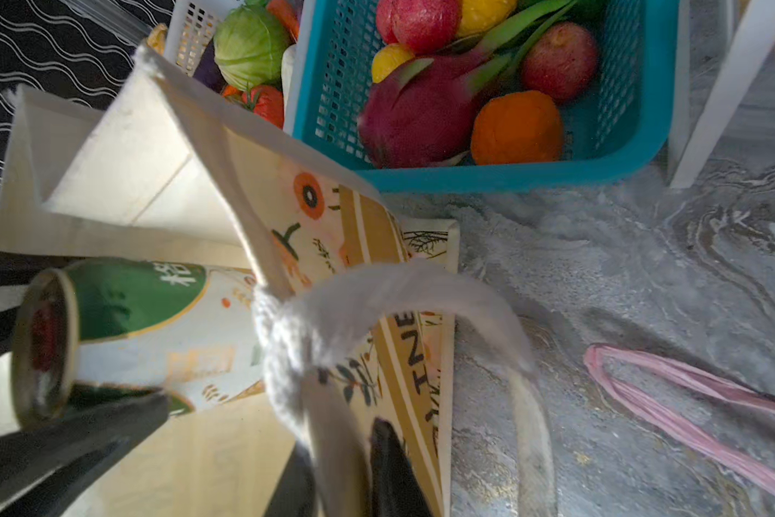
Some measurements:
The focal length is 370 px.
tool-frame planar end effector move to the can at (122, 327):
left 7.6 centimeters; up 0.3 centimeters
depth to the can at (122, 327):
12.7 centimeters
